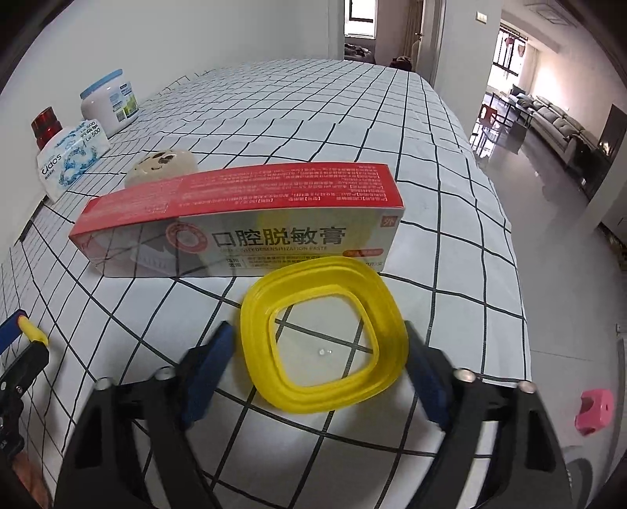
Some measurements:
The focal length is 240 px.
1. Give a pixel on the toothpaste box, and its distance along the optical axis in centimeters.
[243, 223], 10.5 centimetres
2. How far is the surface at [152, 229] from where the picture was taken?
roughly 10.4 centimetres
